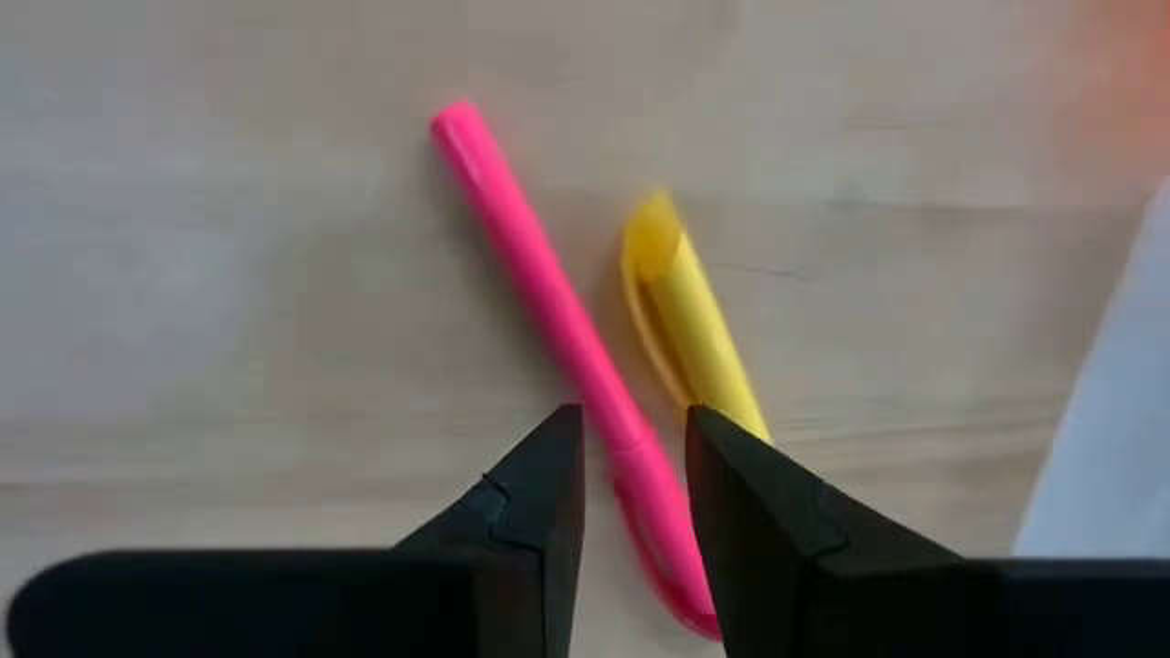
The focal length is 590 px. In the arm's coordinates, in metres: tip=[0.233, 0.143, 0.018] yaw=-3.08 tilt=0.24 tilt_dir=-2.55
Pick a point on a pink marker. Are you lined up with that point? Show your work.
Pink marker: pixel (549, 318)
Going straight down, the gripper lands at: (616, 401)
Gap right in the image ≈ -0.014 m
Gap up in the image ≈ 0.019 m
Image right, in the arm's axes = (cos(yaw), sin(yaw)) = (cos(-3.08), sin(-3.08)) = (-0.998, -0.062)
Image up, in the arm's axes = (-sin(yaw), cos(yaw)) = (0.062, -0.998)
Move = gap right × image right + gap up × image up = -0.014 × (-0.998, -0.062) + 0.019 × (0.062, -0.998) = (0.015, -0.018) m
Goal = tip + move = (0.233, 0.143) + (0.015, -0.018) = (0.248, 0.125) m
Distance to move = √(0.015² + (-0.018)²) = 0.023 m
Lined up (within 0.02 m)? 0.023 ≥ 0.02, so no
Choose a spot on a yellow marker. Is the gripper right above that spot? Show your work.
Yellow marker: pixel (691, 329)
Going straight down, the gripper lands at: (616, 401)
Gap right in the image ≈ 0.016 m
Gap up in the image ≈ 0.016 m
Image right, in the arm's axes = (cos(yaw), sin(yaw)) = (cos(-3.08), sin(-3.08)) = (-0.998, -0.062)
Image up, in the arm's axes = (-sin(yaw), cos(yaw)) = (0.062, -0.998)
Move = gap right × image right + gap up × image up = 0.016 × (-0.998, -0.062) + 0.016 × (0.062, -0.998) = (-0.015, -0.017) m
Goal = tip + move = (0.233, 0.143) + (-0.015, -0.017) = (0.218, 0.126) m
Distance to move = √((-0.015)² + (-0.017)²) = 0.023 m
Lined up (within 0.02 m)? 0.023 ≥ 0.02, so no
